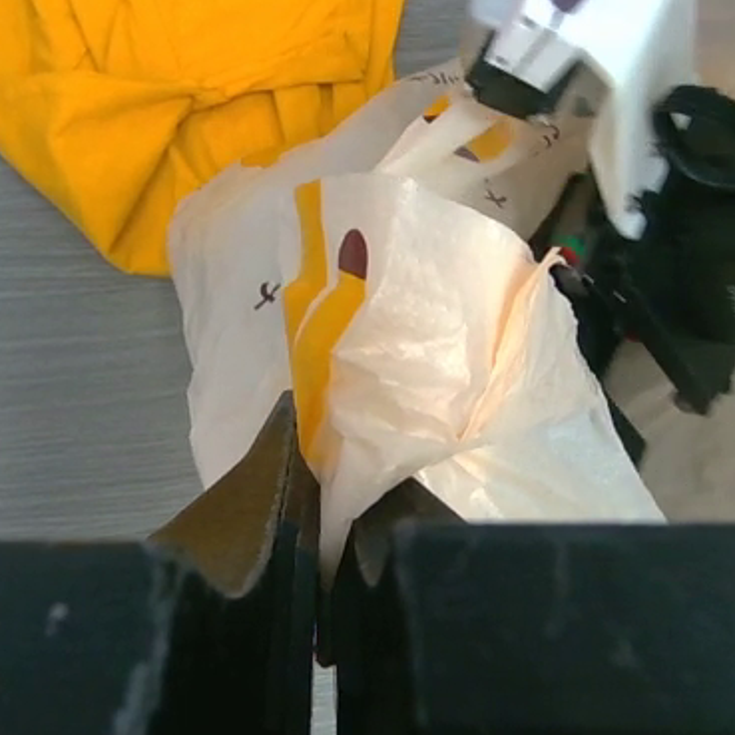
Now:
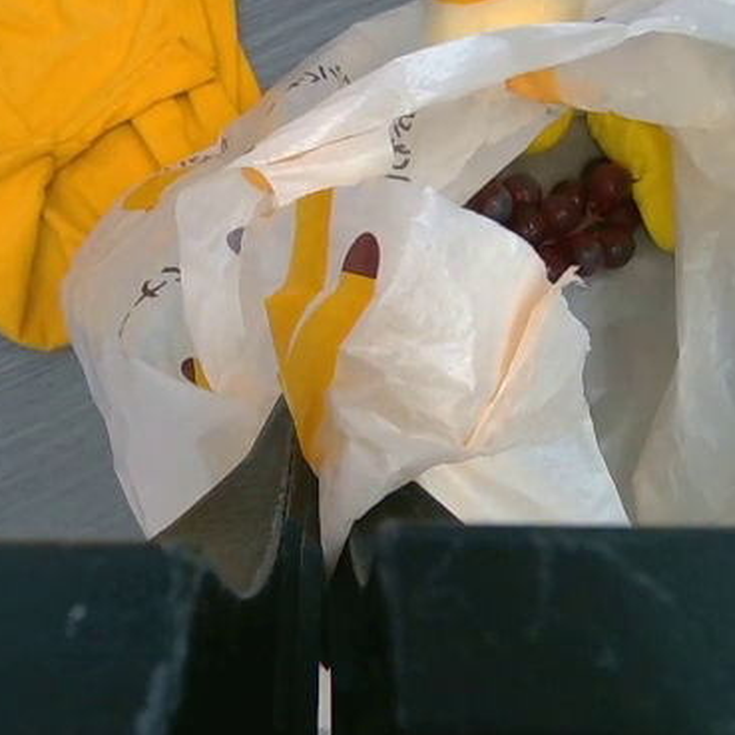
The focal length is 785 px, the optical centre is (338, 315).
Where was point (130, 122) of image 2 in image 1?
[271, 93]
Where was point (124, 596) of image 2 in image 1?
on the gripper
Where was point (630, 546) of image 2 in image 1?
on the gripper
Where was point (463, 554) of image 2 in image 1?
on the gripper
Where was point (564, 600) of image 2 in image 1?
on the gripper
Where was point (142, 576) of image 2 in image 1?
on the gripper
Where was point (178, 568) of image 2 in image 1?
on the gripper
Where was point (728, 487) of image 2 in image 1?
hidden
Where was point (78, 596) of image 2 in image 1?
on the gripper
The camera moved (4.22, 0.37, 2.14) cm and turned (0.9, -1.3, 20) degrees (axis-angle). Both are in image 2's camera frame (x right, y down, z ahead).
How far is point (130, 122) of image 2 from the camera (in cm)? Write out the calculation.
Match in image 1: (271, 93)
Lens distortion: small
With the camera's turn undone = (271, 93) rotated by (-0.9, 1.3, -20) degrees = (220, 140)
Disparity in x = 220 - 130 = 90 px
Pixels from centre = 220 - 338 = -118 px
Depth = (focal length * move right - pixels from centre * move ahead) / disparity = (785 * 4.22 - (-118) * 2.14) / 90 = (3312.7 - (-252.52)) / 90 = 3565.22 / 90 = 39.6 cm
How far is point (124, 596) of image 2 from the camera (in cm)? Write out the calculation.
Match in image 1: it moves with the camera, so can't triangulate
Depth by eye ~ 3.3 cm
